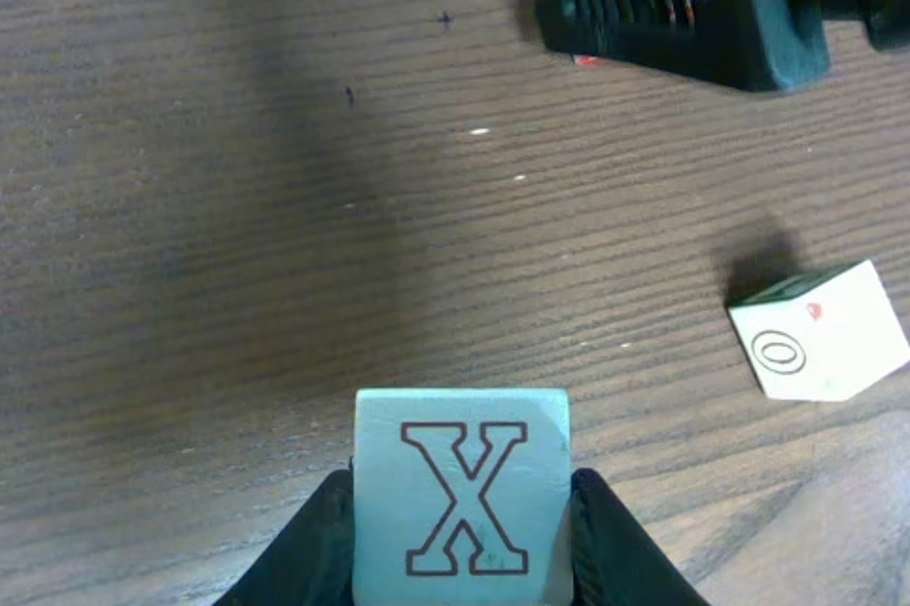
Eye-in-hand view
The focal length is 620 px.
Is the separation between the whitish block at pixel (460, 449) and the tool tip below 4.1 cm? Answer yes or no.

yes

